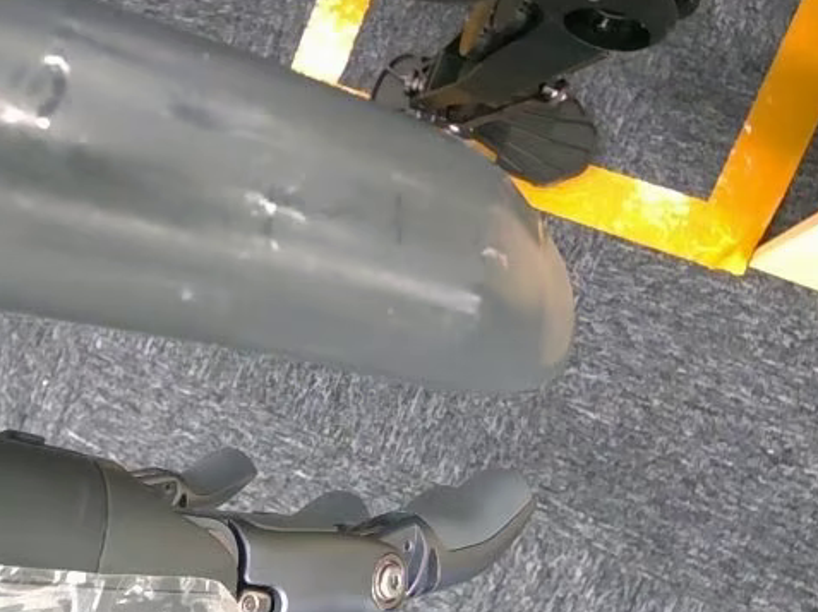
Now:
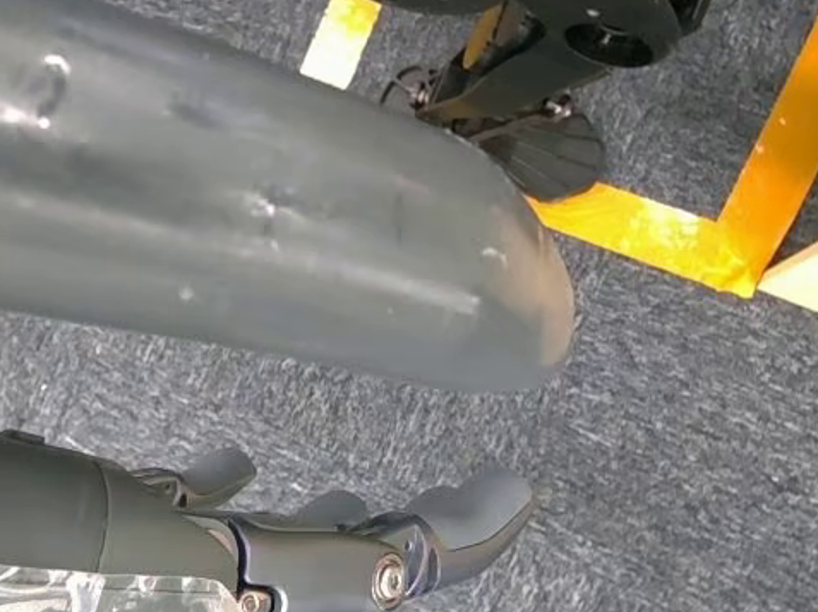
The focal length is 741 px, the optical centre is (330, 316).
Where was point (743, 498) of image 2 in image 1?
[739, 470]
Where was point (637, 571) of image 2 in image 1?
[637, 546]
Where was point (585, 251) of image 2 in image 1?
[580, 233]
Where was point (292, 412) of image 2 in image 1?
[294, 400]
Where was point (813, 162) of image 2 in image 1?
[801, 140]
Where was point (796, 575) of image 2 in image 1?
[792, 543]
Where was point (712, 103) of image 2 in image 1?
[701, 85]
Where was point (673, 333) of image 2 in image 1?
[667, 312]
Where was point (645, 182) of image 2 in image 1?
[637, 164]
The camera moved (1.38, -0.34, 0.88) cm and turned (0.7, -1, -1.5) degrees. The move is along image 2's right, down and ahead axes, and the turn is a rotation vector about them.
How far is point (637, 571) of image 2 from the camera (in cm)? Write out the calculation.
Same point in image 1: (637, 546)
Lens distortion: small
Without the rotation = (637, 546) rotated by (-0.7, 1, 1.5) degrees = (647, 566)
Shift in x = 647 - 637 = 10 px
Pixels from centre = 647 - 330 = 317 px
Depth = (focal length · move right - pixels from centre · move ahead) / shift = (741 · 1.38 - 317 · 0.88) / 10 = (1022.58 - 278.96) / 10 = 743.62 / 10 = 74.4 cm
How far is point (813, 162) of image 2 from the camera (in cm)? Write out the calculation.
Same point in image 1: (801, 140)
Lens distortion: small
Without the rotation = (801, 140) rotated by (-0.7, 1, 1.5) degrees = (822, 160)
Shift in x = 822 - 813 = 9 px, too small to triangulate
Estimated depth ≈ 72.1 cm
